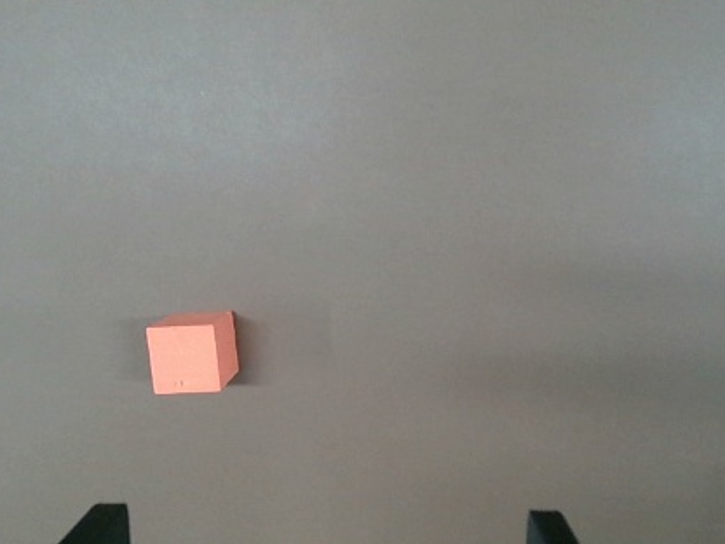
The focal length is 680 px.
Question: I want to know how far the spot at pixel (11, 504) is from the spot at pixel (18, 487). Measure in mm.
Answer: 21 millimeters

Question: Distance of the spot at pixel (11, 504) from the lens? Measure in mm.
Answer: 677 millimeters

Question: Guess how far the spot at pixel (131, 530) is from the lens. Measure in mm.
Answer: 674 millimeters

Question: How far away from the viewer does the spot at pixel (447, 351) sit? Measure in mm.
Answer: 626 millimeters

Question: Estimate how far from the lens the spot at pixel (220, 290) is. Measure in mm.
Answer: 631 millimeters

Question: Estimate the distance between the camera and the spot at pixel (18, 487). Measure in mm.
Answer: 674 millimeters

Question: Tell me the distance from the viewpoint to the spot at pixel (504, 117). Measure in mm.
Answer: 592 millimeters

